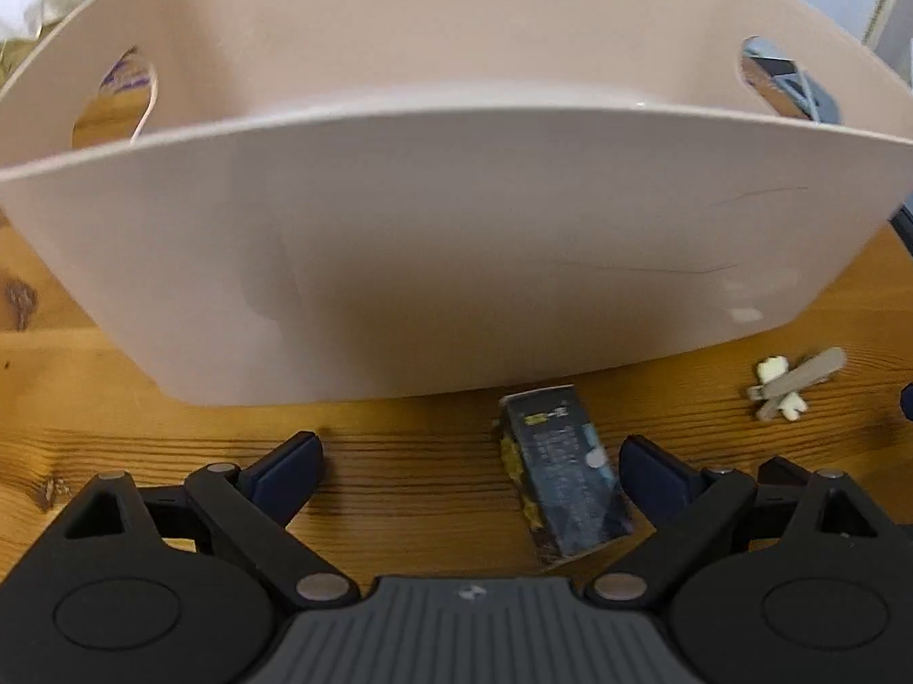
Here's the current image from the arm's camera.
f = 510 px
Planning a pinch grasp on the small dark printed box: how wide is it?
2.8 cm
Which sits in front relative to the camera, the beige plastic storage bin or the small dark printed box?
The beige plastic storage bin
